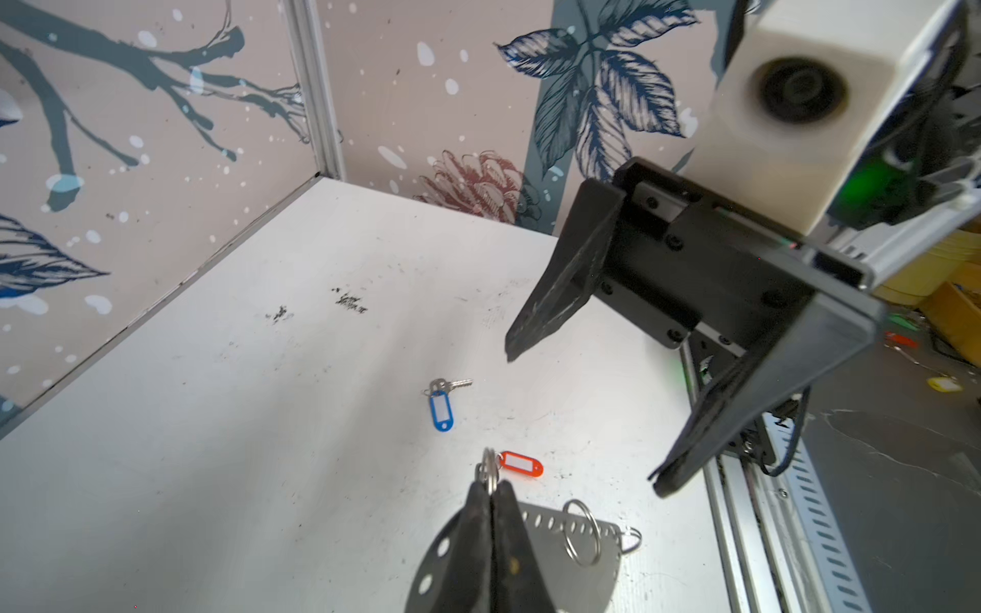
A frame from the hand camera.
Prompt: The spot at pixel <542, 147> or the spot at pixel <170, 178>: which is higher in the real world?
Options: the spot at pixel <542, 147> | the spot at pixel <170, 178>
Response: the spot at pixel <542, 147>

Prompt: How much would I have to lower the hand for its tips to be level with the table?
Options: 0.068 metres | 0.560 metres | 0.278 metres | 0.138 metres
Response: 0.278 metres

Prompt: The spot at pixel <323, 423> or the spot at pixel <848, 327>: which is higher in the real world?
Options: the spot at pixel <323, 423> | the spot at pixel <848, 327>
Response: the spot at pixel <848, 327>

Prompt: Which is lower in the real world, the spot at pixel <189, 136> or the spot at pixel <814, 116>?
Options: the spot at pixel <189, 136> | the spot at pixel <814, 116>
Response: the spot at pixel <189, 136>

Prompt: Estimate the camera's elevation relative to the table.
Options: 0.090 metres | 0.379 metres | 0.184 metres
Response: 0.379 metres

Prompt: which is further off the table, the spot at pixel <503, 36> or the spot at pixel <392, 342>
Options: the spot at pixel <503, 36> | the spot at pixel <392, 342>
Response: the spot at pixel <503, 36>

